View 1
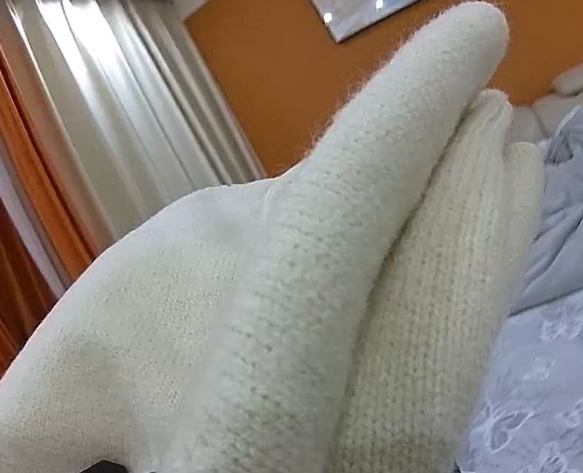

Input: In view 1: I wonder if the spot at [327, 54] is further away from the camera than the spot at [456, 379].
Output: yes
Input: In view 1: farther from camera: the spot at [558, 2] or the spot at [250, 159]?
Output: the spot at [250, 159]
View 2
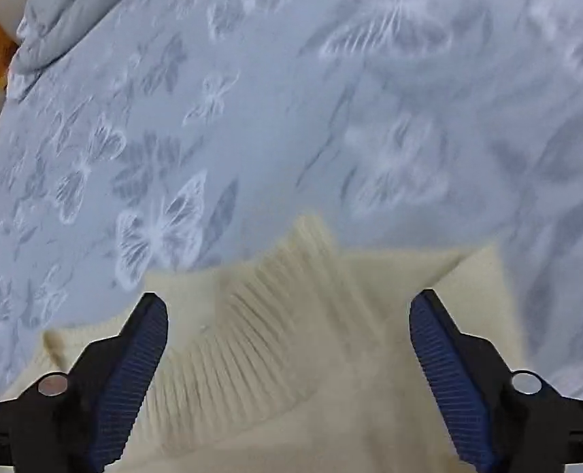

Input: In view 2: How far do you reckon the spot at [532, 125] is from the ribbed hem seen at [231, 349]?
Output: 0.21 metres
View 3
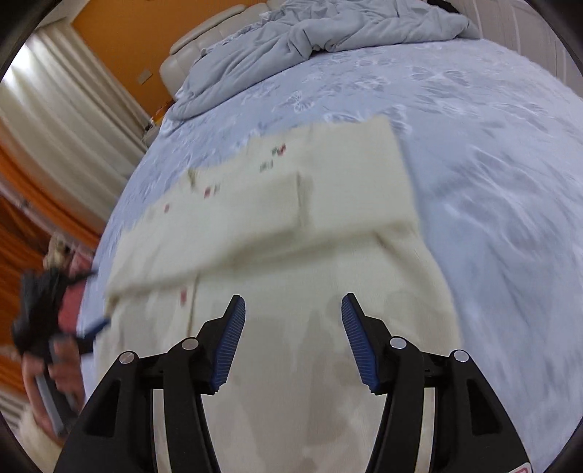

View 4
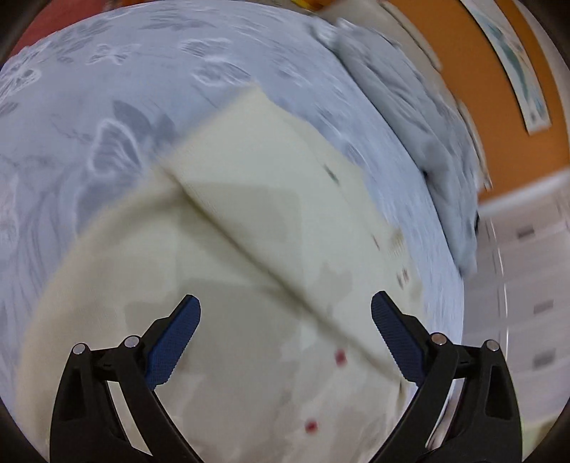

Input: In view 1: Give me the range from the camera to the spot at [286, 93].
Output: 2.46 metres
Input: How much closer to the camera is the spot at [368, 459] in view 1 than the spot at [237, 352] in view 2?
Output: 0.17 metres
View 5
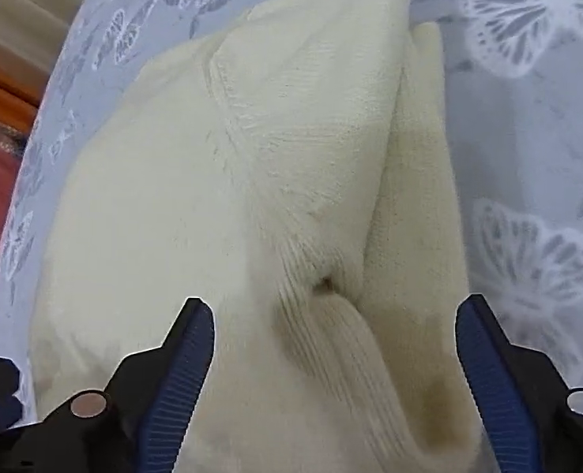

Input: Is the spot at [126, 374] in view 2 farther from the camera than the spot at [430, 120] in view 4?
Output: no
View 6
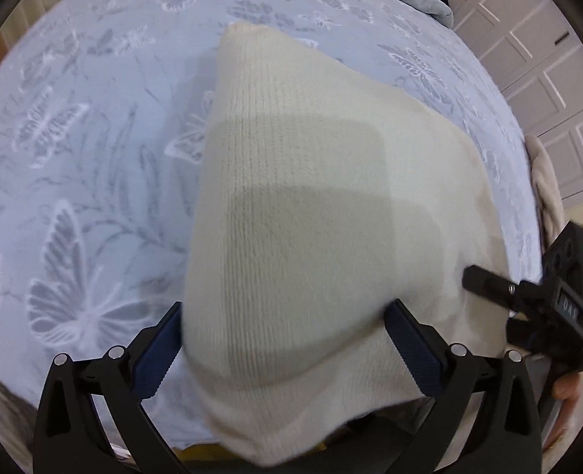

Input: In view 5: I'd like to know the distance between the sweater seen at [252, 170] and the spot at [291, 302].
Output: 0.06 metres
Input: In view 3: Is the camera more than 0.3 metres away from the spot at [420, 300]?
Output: no
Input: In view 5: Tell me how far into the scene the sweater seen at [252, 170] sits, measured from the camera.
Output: 0.18 metres
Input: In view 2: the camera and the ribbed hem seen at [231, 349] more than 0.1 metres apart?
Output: yes
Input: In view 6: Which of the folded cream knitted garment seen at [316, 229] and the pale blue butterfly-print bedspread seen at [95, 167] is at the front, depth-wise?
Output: the folded cream knitted garment
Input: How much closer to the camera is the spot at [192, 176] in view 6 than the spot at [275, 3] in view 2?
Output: 0.25 metres
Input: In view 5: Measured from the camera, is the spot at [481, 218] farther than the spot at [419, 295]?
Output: yes
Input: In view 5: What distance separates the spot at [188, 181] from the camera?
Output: 0.20 metres
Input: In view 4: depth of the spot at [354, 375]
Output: 0.24 metres
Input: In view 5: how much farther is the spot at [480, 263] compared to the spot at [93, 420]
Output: 0.11 metres
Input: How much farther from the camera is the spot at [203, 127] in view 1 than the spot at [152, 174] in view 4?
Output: 2.18 metres
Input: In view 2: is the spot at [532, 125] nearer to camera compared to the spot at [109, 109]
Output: yes
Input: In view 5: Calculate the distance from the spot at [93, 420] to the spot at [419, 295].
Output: 0.12 metres
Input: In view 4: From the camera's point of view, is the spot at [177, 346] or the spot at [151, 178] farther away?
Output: the spot at [151, 178]
